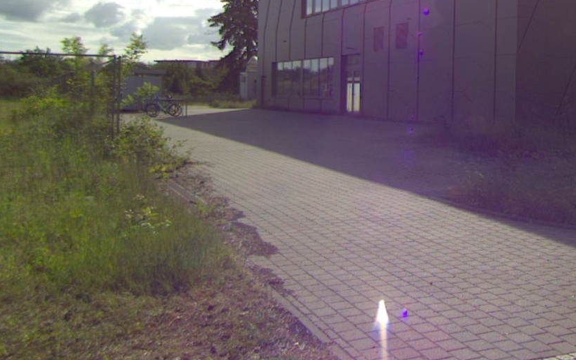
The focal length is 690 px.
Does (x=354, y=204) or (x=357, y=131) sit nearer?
(x=354, y=204)

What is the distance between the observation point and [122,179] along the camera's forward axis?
9.17 meters

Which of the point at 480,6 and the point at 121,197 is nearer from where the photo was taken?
the point at 121,197

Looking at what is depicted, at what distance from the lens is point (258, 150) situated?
14.6 meters

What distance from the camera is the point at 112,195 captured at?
787 cm

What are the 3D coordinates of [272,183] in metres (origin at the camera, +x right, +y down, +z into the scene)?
(-0.19, 0.03, 10.17)

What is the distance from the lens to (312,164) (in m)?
12.2

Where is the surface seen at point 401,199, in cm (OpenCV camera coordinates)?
(143, 26, 870)

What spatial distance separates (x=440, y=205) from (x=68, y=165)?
16.4ft

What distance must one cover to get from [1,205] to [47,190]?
59 centimetres

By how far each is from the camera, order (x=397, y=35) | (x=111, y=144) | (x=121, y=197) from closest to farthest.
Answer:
(x=121, y=197)
(x=111, y=144)
(x=397, y=35)

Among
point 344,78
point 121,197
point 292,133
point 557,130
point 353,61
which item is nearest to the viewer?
point 121,197

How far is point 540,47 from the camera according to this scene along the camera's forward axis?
71.8ft

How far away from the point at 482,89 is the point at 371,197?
53.3 feet

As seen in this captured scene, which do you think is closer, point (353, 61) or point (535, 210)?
point (535, 210)

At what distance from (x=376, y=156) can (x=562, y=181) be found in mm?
5426

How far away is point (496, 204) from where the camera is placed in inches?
333

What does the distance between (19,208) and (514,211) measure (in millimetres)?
5371

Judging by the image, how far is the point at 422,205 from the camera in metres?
8.52

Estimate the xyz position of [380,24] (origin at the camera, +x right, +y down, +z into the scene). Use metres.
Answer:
(4.18, -6.79, 30.71)

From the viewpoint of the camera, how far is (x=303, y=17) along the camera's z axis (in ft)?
132

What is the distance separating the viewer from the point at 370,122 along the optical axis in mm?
22303

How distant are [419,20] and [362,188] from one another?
19.3m
